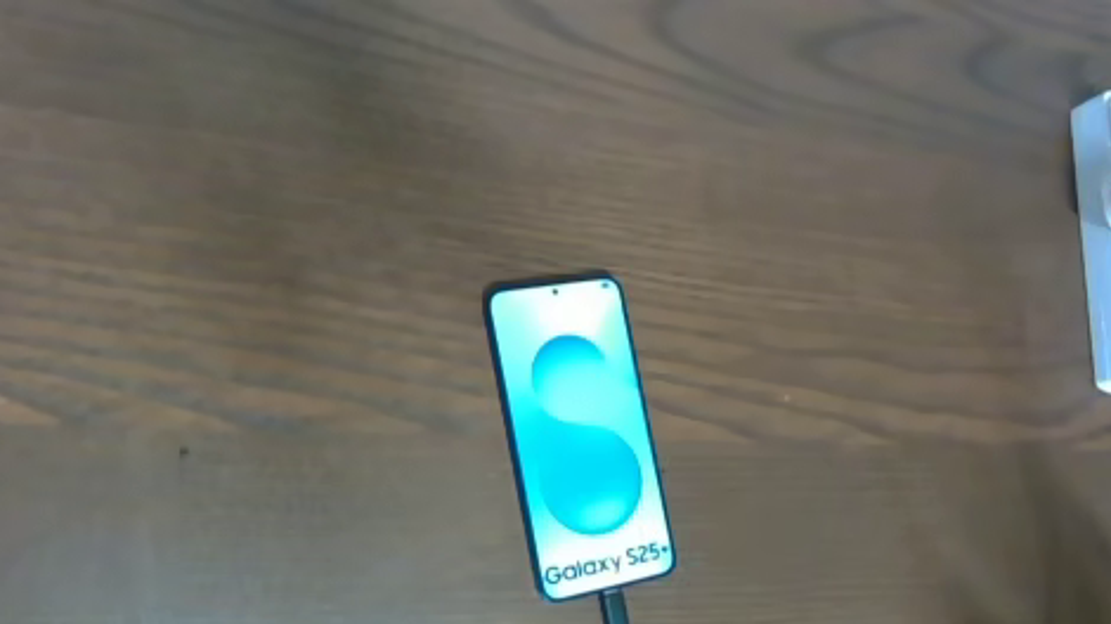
[request] Let's figure out how wide the phone is. Answer in mm. Just the number.
[reply] 74
[request] How much length does the phone have (mm)? Just the number.
[reply] 158
[request] Find the depth of the phone. Answer in mm. Just the number.
[reply] 391
